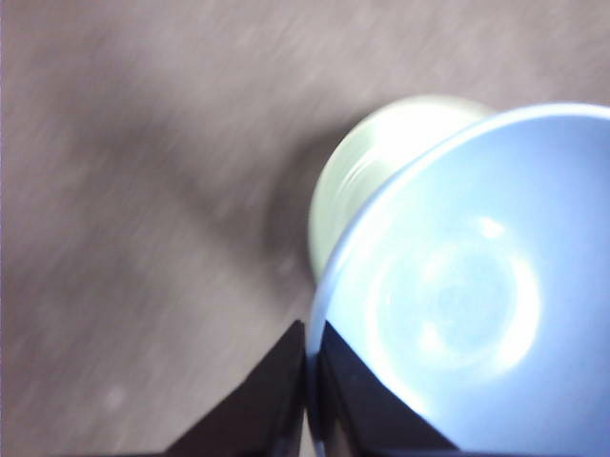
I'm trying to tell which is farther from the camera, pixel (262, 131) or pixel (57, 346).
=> pixel (262, 131)
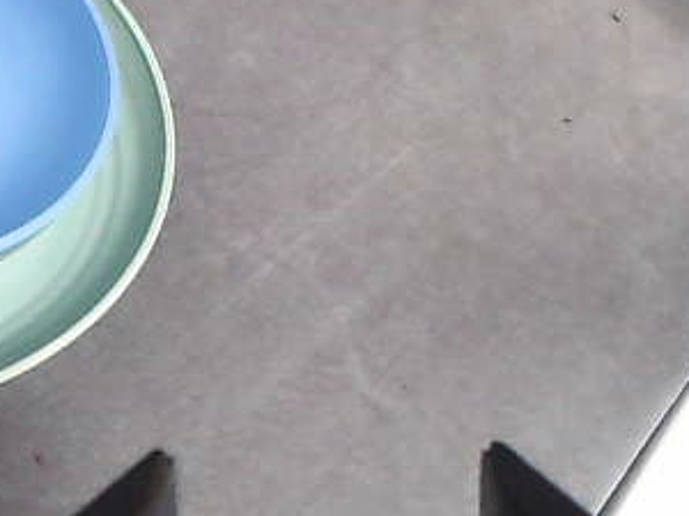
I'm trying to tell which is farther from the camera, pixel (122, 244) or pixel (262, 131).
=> pixel (262, 131)
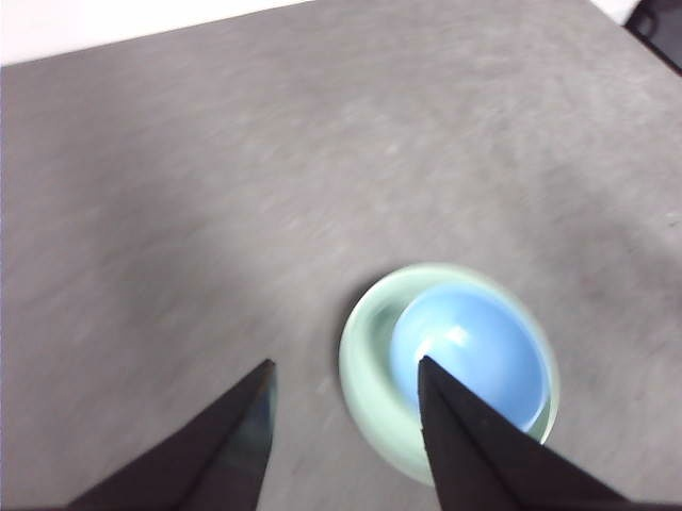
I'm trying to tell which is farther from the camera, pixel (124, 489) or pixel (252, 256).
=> pixel (252, 256)
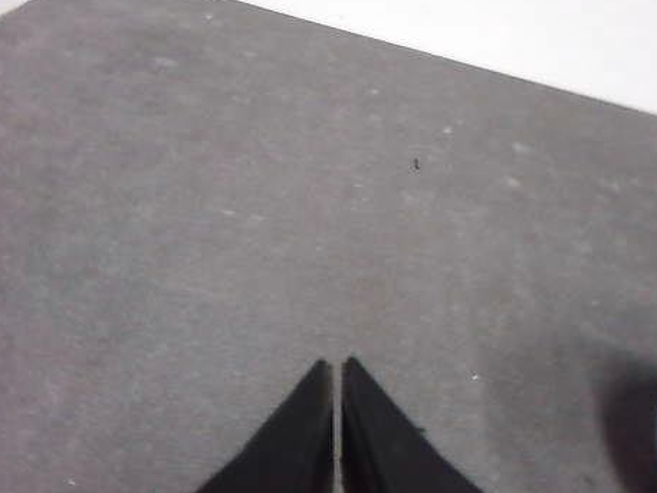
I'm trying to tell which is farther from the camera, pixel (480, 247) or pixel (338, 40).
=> pixel (338, 40)
